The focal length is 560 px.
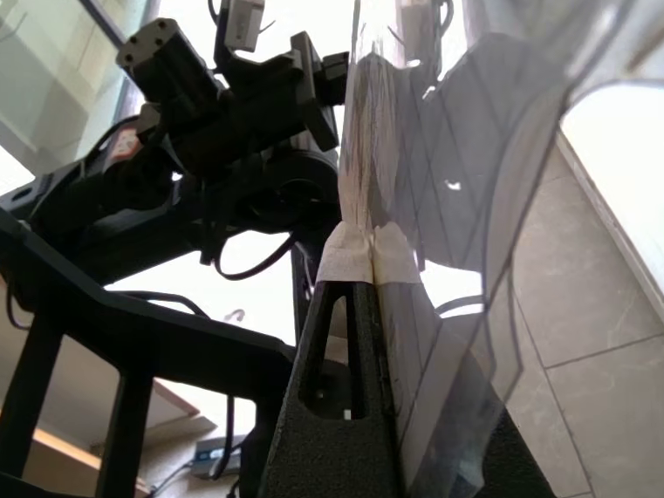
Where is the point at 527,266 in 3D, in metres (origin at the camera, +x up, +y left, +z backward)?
(-0.051, -0.555, -1.610)

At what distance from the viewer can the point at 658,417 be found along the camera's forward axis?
123.5 centimetres

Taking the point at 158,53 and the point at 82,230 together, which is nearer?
the point at 158,53

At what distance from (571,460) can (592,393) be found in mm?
171

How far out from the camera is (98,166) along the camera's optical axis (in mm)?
456

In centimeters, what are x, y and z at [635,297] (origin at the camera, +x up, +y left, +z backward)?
(-12.4, -76.3, -141.6)

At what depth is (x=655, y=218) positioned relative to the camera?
1192 millimetres

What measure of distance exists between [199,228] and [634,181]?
1.082 metres

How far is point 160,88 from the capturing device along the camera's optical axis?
395 millimetres

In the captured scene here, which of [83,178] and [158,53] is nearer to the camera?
[158,53]

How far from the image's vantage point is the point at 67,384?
3.813 ft

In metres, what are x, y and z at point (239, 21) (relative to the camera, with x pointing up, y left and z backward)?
(0.150, 0.061, -0.377)

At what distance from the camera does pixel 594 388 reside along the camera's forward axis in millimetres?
1326

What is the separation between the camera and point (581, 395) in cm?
132.9

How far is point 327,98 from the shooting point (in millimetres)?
406

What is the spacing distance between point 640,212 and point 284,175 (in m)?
1.101

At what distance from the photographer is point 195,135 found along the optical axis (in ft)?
1.403

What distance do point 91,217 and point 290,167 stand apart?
0.602ft

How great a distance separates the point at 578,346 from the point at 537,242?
35.5 centimetres

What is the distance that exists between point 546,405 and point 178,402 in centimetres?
86.9
